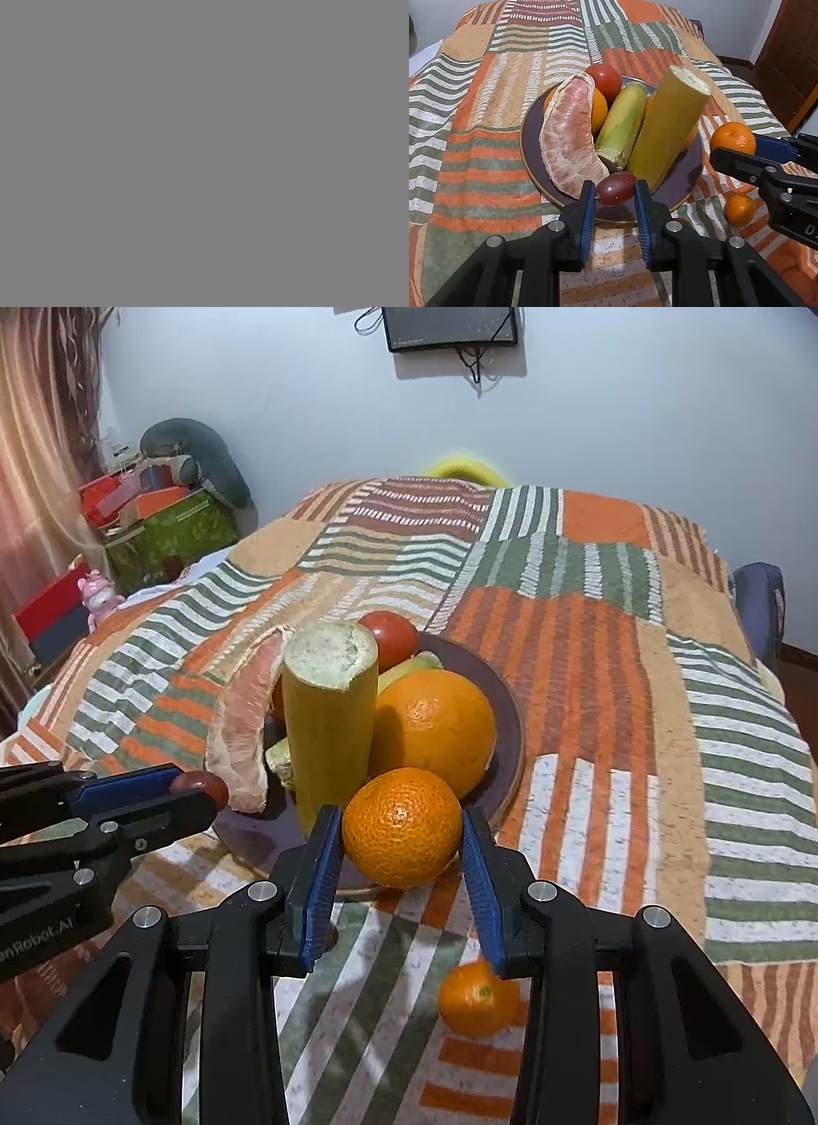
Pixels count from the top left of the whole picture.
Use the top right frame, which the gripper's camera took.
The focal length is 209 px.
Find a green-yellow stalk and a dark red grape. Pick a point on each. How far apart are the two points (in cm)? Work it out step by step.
Green-yellow stalk: at (625, 122), depth ≈ 19.3 cm
Dark red grape: at (616, 188), depth ≈ 12.1 cm
Offset in the image plane ≈ 4.4 cm
Depth offset = 19.3 - 12.1 = 7.2 cm
Straight-line distance = sqrt(offset in the image plane^2 + depth offset^2) = sqrt(4.4^2 + 7.2^2) = 8.4 cm
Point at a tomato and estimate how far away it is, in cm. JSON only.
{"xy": [604, 80], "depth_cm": 22.7}
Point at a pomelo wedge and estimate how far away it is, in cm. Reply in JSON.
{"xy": [570, 139], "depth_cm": 15.9}
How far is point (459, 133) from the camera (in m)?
0.186
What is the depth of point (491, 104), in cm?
22.3
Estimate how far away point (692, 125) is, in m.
0.142
